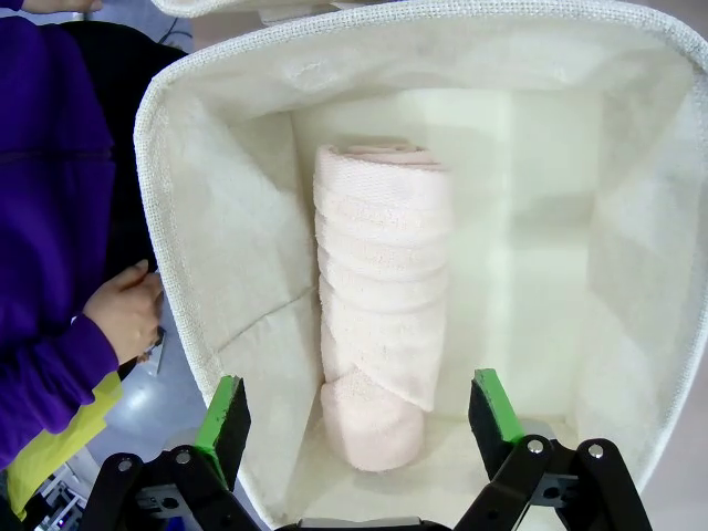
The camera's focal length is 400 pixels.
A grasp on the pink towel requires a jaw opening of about 7 cm.
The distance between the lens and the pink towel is 19 cm.
